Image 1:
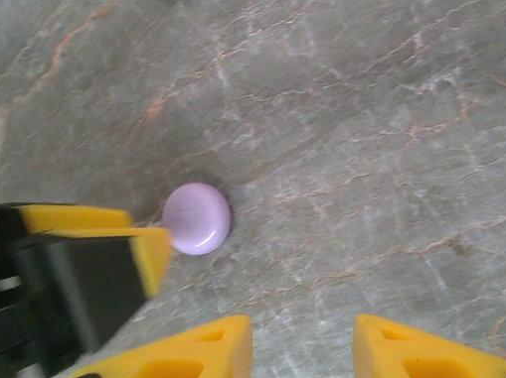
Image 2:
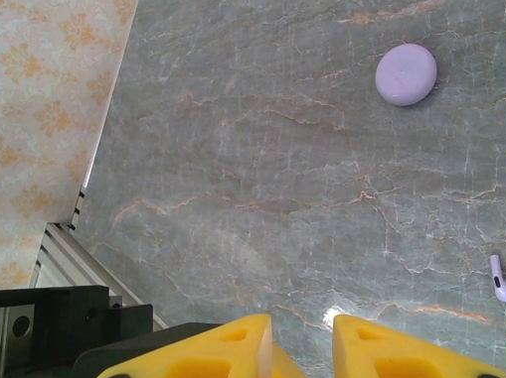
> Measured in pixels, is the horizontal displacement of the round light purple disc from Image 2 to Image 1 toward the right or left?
left
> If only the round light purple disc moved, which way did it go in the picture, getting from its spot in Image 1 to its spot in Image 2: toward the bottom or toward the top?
toward the top
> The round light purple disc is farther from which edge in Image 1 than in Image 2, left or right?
right
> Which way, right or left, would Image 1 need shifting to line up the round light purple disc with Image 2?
right
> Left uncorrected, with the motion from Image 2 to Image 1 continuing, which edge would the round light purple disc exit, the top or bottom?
bottom
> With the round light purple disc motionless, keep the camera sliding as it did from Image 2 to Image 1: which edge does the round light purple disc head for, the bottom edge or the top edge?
the bottom edge
